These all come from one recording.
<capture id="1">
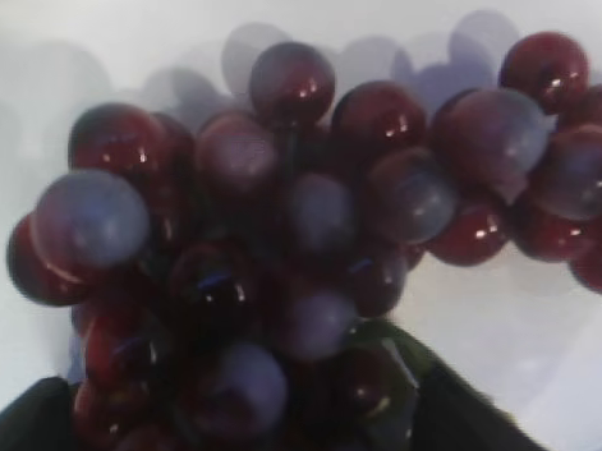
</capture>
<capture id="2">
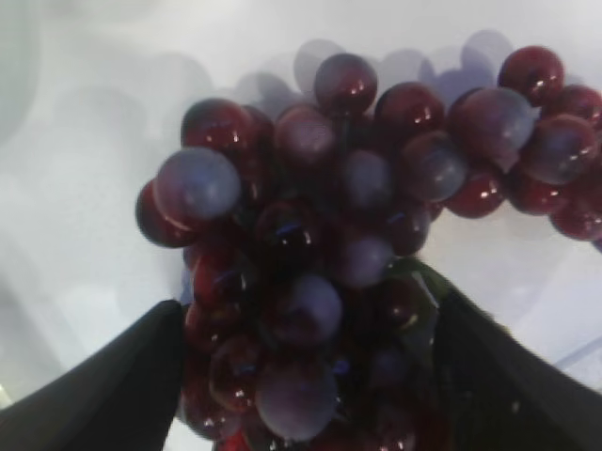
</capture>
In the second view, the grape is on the right.
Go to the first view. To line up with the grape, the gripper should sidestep right.
